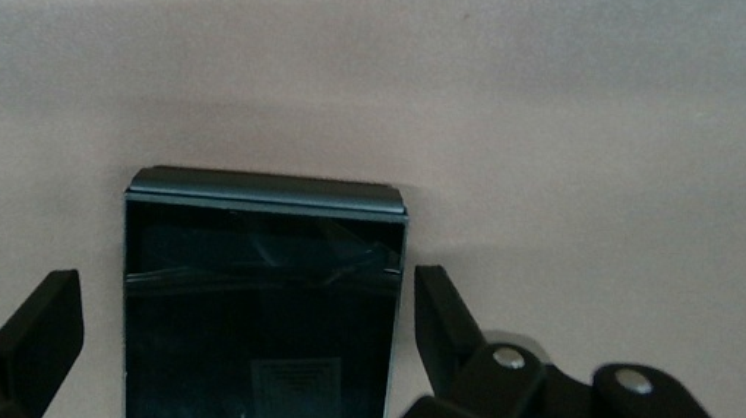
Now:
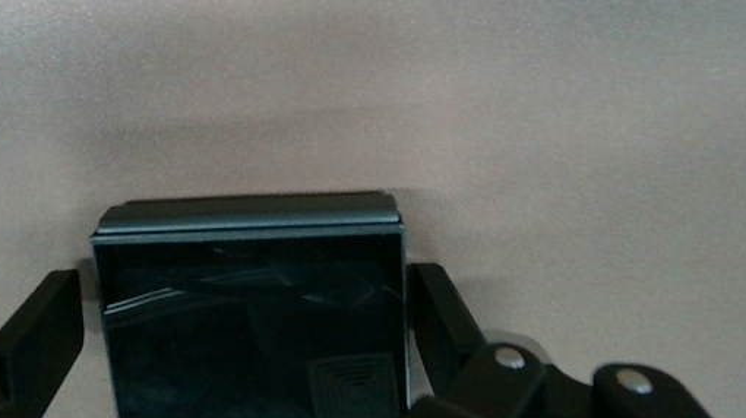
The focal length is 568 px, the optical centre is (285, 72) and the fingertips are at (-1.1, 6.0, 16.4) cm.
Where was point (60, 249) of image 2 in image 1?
[87, 201]
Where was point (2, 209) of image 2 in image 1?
[38, 158]
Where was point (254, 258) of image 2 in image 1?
[272, 232]
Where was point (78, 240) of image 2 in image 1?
[104, 195]
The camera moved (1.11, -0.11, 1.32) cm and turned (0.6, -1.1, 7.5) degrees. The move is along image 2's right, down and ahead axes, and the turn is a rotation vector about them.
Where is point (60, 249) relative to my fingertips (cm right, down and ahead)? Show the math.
In image 1: (87, 201)
Lens distortion: small
Without the rotation = (87, 201) rotated by (-0.6, 1.1, -7.5) degrees = (117, 230)
Parallax in x = 117 − 60 = 57 px
Pixels from centre = 117 − 285 = -168 px
Depth = (focal length × move right − pixels from centre × move ahead) ÷ parallax = (568 × 1.11 − (-168) × 1.32) ÷ 57 = (630.48 − (-221.76)) ÷ 57 = 852.24 ÷ 57 = 15.0 cm
Right of the camera = (x − centre x) × depth ÷ focal length = (60 − 285) × 15.0 ÷ 568 = -5.9 cm
Down from the camera = (y − centre y) × depth ÷ focal length = (249 − 72) × 15.0 ÷ 568 = 4.7 cm
Offset = (right, down, depth) − fingertips = (-5.9, 4.7, 15.0) − (-1.1, 6.0, 16.4) = (-4.8, -1.3, -1.4) cm
Would the fingertips close on that exact spot? maybe
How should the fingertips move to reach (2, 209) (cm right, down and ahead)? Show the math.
In image 1: (38, 158)
Lens distortion: small
Without the rotation = (38, 158) rotated by (-0.6, 1.1, -7.5) degrees = (64, 194)
Parallax in x = 64 − 2 = 62 px
Pixels from centre = 64 − 285 = -221 px
Depth = (focal length × move right − pixels from centre × move ahead) ÷ parallax = (568 × 1.11 − (-221) × 1.32) ÷ 62 = (630.48 − (-291.72)) ÷ 62 = 922.2 ÷ 62 = 14.9 cm
Right of the camera = (x − centre x) × depth ÷ focal length = (2 − 285) × 14.9 ÷ 568 = -7.4 cm
Down from the camera = (y − centre y) × depth ÷ focal length = (209 − 72) × 14.9 ÷ 568 = 3.6 cm
Offset = (right, down, depth) − fingertips = (-7.4, 3.6, 14.9) − (-1.1, 6.0, 16.4) = (-6.3, -2.4, -1.5) cm
Would the fingertips close on that exact spot? no
